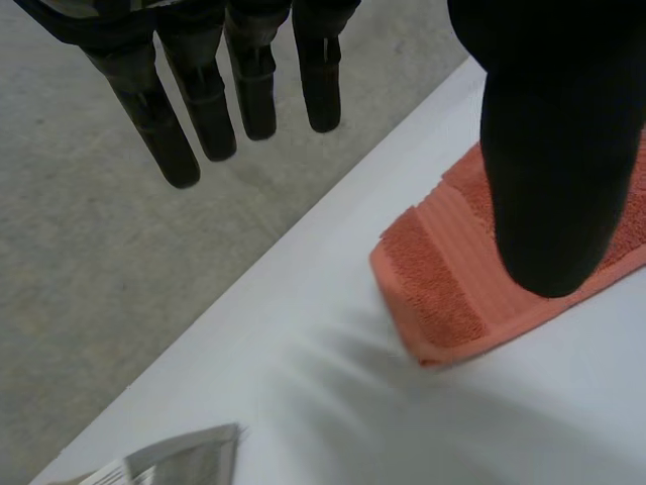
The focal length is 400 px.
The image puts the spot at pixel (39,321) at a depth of 0.48 m.
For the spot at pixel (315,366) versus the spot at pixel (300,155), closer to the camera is the spot at pixel (315,366).
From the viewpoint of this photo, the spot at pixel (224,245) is 0.59 m away.
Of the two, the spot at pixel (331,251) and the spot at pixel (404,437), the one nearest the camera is the spot at pixel (404,437).
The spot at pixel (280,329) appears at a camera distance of 0.36 m.
